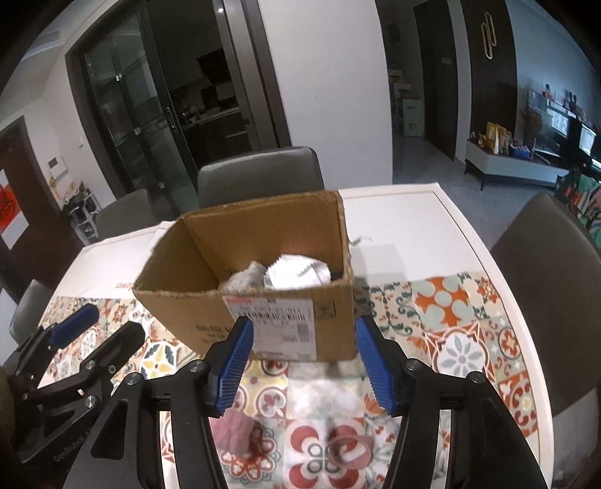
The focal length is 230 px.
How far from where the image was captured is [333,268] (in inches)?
13.34

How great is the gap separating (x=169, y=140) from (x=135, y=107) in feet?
1.33

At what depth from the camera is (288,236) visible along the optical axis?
307 mm

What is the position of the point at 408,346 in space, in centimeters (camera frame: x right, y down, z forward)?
(13.3, 11.1, 25.8)

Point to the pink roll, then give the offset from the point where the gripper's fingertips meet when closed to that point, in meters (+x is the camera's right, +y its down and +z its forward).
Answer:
(235,433), offset (-0.072, 0.143, 0.053)

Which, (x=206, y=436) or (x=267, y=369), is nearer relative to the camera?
(x=206, y=436)

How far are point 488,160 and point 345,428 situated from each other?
2.21 metres

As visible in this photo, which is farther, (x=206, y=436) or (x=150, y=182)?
(x=150, y=182)

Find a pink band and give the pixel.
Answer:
[349,450]

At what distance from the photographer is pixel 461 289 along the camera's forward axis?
0.29m

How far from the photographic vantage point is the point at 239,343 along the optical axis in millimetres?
95

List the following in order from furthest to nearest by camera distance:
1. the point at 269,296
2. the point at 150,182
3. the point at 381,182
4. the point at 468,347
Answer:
1. the point at 150,182
2. the point at 381,182
3. the point at 468,347
4. the point at 269,296

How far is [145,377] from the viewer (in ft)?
0.91

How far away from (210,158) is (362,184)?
2708 mm

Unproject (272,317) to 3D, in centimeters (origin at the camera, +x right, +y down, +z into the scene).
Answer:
(-2.6, 4.8, 18.9)

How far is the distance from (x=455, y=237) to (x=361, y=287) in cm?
21.8

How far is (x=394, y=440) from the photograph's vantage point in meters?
0.18

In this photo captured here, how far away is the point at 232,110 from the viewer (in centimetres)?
259.6

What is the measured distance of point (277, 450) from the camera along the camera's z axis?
19.5cm

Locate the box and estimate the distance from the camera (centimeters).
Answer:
(263, 320), 19.3 centimeters
